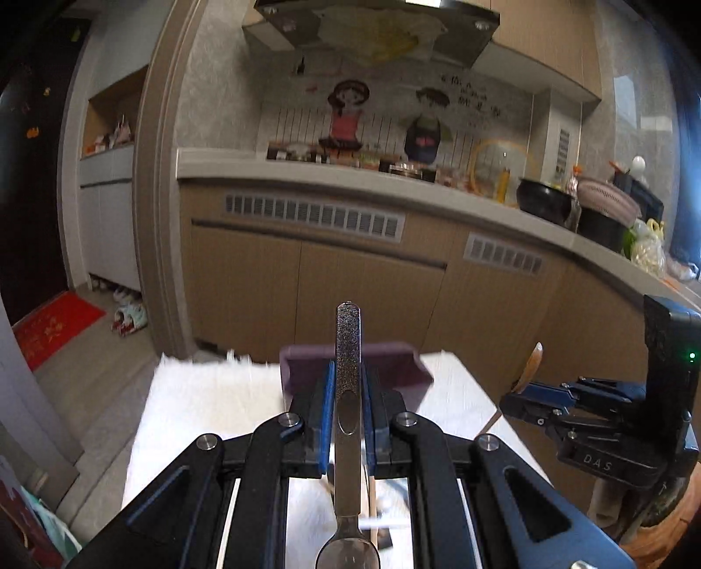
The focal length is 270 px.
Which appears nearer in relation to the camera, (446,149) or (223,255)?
(223,255)

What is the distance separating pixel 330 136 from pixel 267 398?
122.1 centimetres

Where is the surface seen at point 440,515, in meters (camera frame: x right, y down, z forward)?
(0.019, 0.044, 0.039)

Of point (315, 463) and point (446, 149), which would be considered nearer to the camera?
point (315, 463)

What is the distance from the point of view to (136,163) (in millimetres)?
633

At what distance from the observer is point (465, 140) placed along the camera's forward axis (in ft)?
3.426

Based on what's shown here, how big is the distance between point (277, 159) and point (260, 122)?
0.513 m

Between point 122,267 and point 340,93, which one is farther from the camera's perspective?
point 122,267

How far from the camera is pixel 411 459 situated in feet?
0.201

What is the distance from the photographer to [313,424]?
0.075 meters

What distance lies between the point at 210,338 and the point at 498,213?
1176 mm

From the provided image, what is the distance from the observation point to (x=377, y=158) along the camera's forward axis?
1165 mm

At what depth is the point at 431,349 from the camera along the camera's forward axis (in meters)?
0.888

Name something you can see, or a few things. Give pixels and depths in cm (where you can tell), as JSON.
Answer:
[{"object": "cluttered counter", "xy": [438, 184]}, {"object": "white towel", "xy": [210, 403], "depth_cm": 34.7}, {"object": "open purple box", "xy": [394, 368], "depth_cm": 38.1}, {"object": "metal spoon", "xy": [348, 342]}]

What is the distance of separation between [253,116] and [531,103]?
1431 mm

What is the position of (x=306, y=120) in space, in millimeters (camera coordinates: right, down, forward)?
(-216, -890, 1129)

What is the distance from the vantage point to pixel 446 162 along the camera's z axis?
1.111 m

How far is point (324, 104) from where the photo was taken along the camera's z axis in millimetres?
1081
